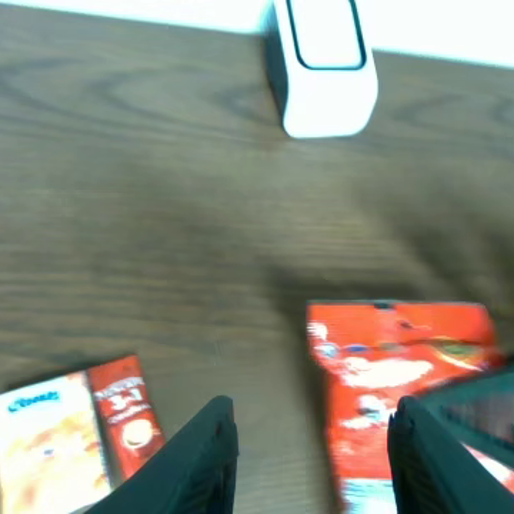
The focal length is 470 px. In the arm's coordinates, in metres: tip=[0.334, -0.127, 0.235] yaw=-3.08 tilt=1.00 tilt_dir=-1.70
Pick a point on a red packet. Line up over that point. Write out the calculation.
Red packet: pixel (116, 377)
Going straight down, the gripper lands at: (196, 484)
Offset right in the picture ≈ -0.061 m
Offset up in the picture ≈ 0.061 m
Picture right, in the arm's axes = (cos(yaw), sin(yaw)) = (cos(-3.08), sin(-3.08)) = (-0.998, -0.062)
Picture up, in the arm's axes = (-sin(yaw), cos(yaw)) = (0.062, -0.998)
Move = offset right * picture right + offset up * picture up = -0.061 * (-0.998, -0.062) + 0.061 * (0.062, -0.998) = (0.065, -0.057) m
New position = tip + move = (0.334, -0.127) + (0.065, -0.057) = (0.399, -0.184) m
Length of the move = sqrt(0.065^2 + (-0.057)^2) = 0.086 m
Lined up already (within 0.02 m)? 0.086 >= 0.02, so no
